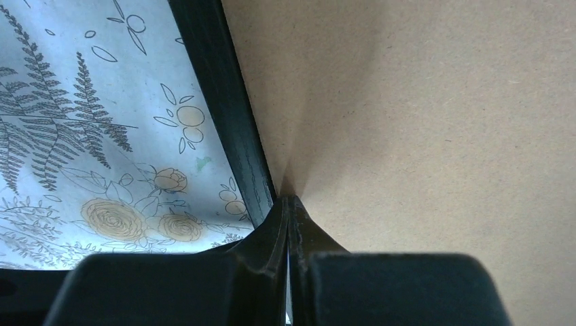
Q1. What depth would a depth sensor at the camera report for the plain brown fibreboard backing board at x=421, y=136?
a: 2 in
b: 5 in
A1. b

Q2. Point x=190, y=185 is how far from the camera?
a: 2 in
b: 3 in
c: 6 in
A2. c

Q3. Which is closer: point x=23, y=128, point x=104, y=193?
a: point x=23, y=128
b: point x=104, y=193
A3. a

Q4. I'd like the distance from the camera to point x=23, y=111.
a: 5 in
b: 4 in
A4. a

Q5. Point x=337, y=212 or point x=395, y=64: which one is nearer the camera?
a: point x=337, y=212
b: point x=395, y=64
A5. b

